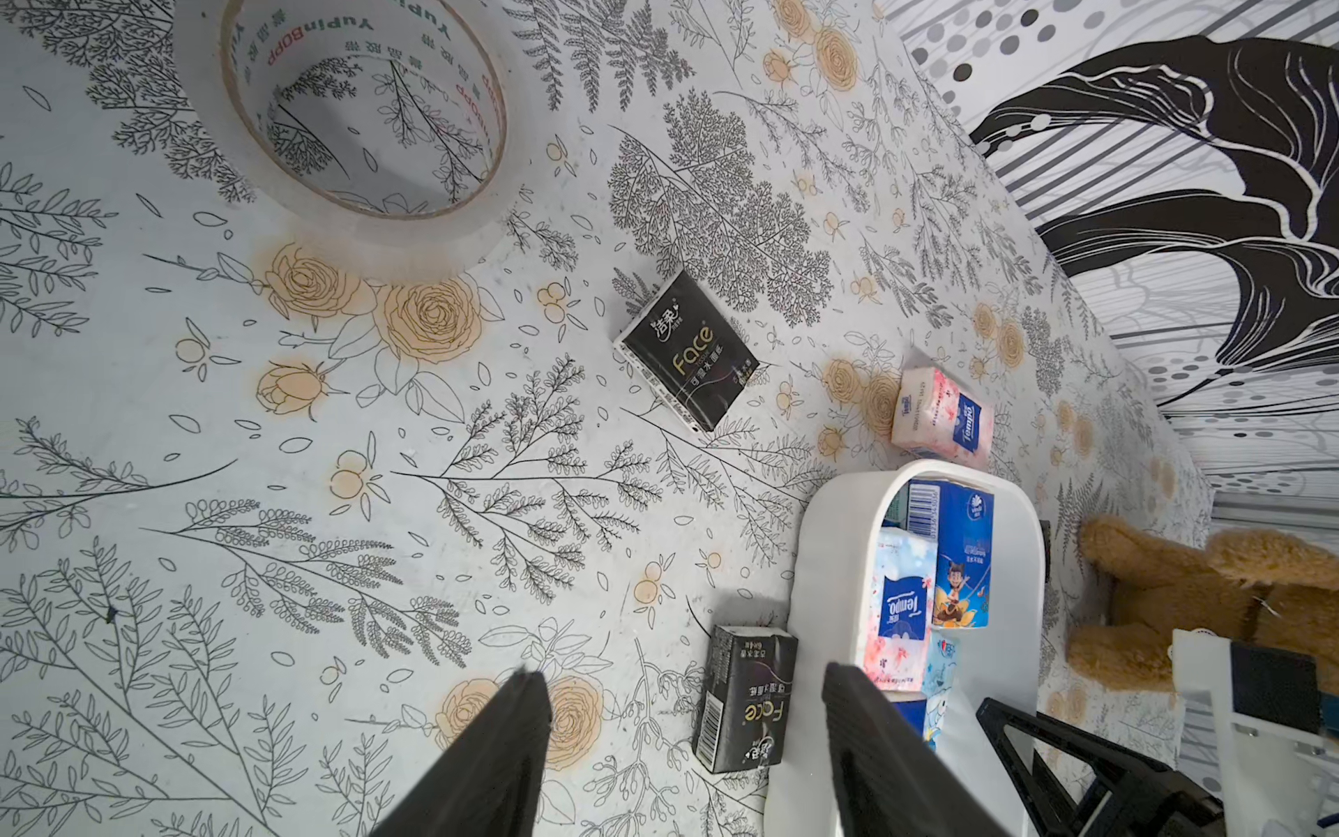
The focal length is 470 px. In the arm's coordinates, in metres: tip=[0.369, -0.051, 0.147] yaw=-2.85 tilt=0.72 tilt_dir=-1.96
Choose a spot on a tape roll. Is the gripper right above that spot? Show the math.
Tape roll: at (363, 123)
Where the gripper would land: (532, 557)
Gap right in the picture ≈ -0.071 m
Gap up in the picture ≈ 0.167 m
Picture right, in the arm's axes = (cos(yaw), sin(yaw)) = (cos(-2.85), sin(-2.85)) = (-0.958, -0.287)
Picture up, in the arm's axes = (-sin(yaw), cos(yaw)) = (0.287, -0.958)
Move = gap right × picture right + gap up × picture up = -0.071 × (-0.958, -0.287) + 0.167 × (0.287, -0.958) = (0.116, -0.140) m
New position = tip + move = (0.369, -0.051) + (0.116, -0.140) = (0.485, -0.191) m
Distance to move = √(0.116² + (-0.140)²) = 0.182 m
Lined up (within 0.02 m)? 0.182 ≥ 0.02, so no
